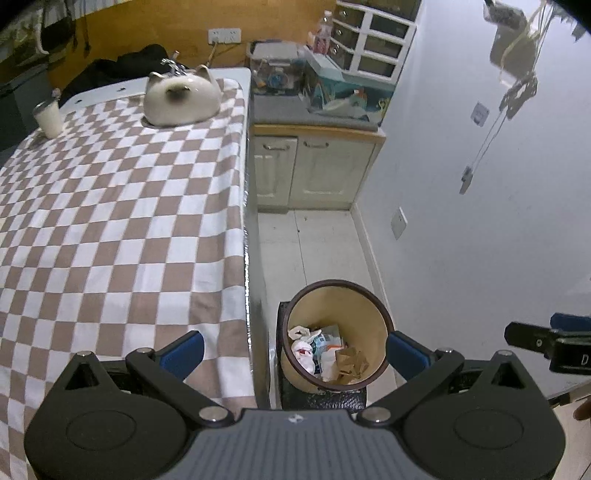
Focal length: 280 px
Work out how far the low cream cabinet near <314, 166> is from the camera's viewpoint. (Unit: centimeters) 117.7
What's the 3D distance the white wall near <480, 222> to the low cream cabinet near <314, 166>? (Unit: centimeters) 78.0
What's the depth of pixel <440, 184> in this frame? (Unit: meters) 0.747
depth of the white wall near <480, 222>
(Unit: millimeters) 598
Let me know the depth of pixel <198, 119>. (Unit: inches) 19.6
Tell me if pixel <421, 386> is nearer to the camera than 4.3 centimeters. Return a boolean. false
